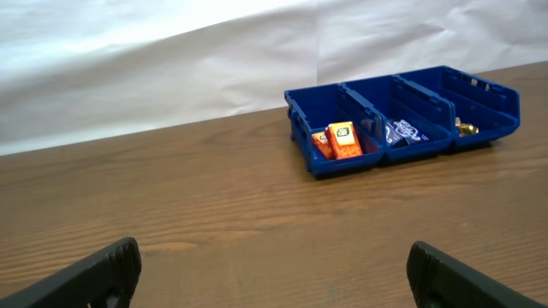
<question>Tell me how much farther the gripper must advance to line up with the orange box seen at (341, 135).</question>
<answer>0.30 meters</answer>
<question>Tell me how much farther the gripper must advance to line up with the blue tray seen at (425, 97).</question>
<answer>0.35 meters</answer>
<question>Determine the left-right offset of the orange box seen at (341, 135) from the fingertips.</question>
<answer>right: 0.08 meters</answer>
<question>What lateral correction lines the TCP up with the blue tray seen at (425, 97)?</question>
<answer>right: 0.21 meters</answer>
